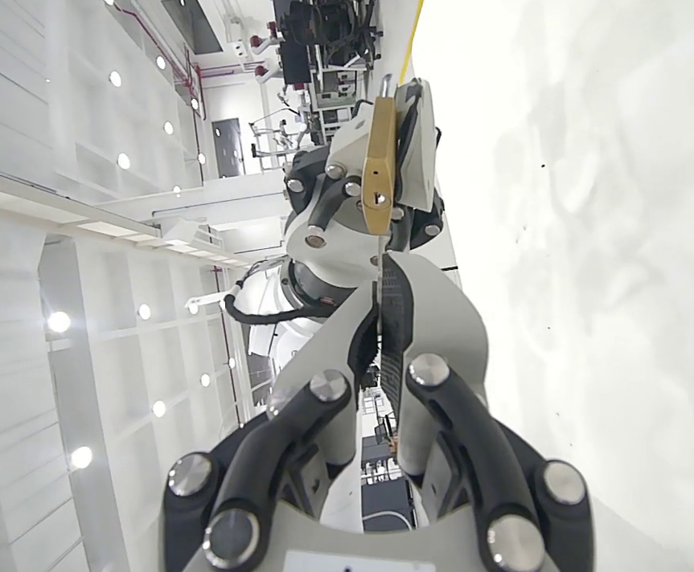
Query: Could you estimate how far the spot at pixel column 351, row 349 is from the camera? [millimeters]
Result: 102 mm.
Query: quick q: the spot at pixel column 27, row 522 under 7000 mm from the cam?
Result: Yes.
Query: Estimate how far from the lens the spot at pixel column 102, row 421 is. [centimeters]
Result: 379.3 cm.
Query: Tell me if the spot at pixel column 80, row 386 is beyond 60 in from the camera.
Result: Yes.
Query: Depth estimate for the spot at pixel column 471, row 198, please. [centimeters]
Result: 45.8 cm.
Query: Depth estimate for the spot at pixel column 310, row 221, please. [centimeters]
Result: 20.0 cm.
